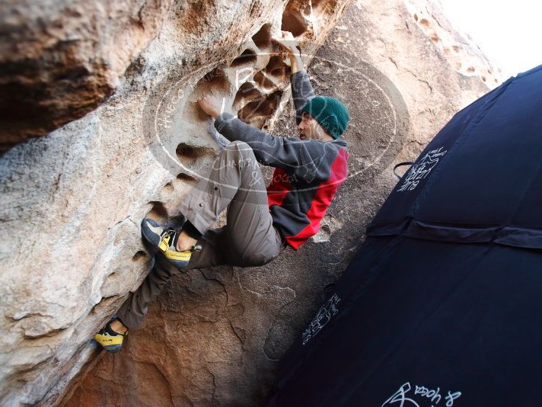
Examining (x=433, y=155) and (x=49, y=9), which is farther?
(x=433, y=155)

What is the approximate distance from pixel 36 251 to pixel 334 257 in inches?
67.1

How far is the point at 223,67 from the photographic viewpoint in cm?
178

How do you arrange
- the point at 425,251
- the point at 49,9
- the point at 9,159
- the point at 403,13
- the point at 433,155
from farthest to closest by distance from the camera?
the point at 403,13
the point at 433,155
the point at 425,251
the point at 9,159
the point at 49,9

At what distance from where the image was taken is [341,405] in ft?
5.36

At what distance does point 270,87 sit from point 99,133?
3.59ft

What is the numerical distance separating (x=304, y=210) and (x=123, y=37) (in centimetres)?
126

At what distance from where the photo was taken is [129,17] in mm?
875

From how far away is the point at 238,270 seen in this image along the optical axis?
97.2 inches

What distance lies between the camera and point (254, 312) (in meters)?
2.51

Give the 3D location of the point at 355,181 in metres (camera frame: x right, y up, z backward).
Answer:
(0.51, 0.14, -2.72)

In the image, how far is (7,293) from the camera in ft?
4.13

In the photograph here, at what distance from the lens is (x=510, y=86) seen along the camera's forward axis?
224cm

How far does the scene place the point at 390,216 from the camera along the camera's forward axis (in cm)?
238

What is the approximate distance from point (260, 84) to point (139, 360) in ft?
5.39

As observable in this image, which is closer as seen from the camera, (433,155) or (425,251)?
(425,251)

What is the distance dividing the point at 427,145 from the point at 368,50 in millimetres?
714

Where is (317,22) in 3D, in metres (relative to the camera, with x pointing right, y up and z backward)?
(0.24, 0.92, -2.28)

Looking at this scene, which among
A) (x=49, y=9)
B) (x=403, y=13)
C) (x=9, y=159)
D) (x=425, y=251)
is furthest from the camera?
(x=403, y=13)

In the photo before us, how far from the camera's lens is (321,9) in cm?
227

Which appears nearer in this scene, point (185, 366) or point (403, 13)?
point (185, 366)

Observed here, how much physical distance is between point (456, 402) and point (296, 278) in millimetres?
1392

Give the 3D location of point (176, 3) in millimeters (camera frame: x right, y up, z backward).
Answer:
(-268, 570, -1286)
